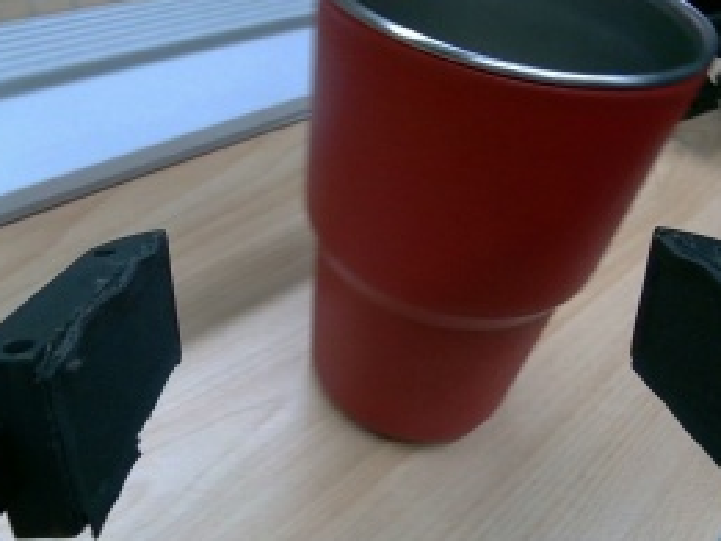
The camera sees the tumbler near (473, 183) at a depth of 12.4cm.
The 3D distance between point (216, 213) and the tumbler near (473, 183) comes to 17.4cm.
The 3D distance between point (266, 97) and point (473, 266) comes to 22.4cm.
From the camera's viewpoint, the farther of point (669, 512) and point (266, 97) is point (266, 97).
The estimated distance from point (669, 512) to point (661, 34) is 14.8cm.
